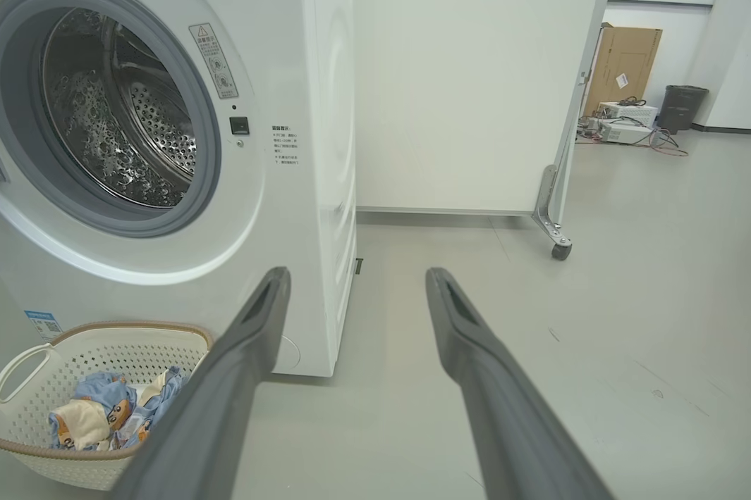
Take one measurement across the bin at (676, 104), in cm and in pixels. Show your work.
True size ~ 24.4 cm
Opposite edges: (663, 97), (696, 115)
Apparent size = sqrt((696 - 663)**2 + (115 - 97)**2) = 38 px
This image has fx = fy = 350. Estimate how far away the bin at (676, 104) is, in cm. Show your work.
Distance from the camera = focal length * true size / apparent size = 350 * 24.4 / 38 = 224.7 cm
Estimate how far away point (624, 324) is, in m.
0.75
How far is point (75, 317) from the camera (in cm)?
61.0
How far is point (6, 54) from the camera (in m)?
0.42
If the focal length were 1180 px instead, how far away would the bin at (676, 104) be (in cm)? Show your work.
Distance from the camera = focal length * true size / apparent size = 1180 * 24.4 / 38 = 757.7 cm
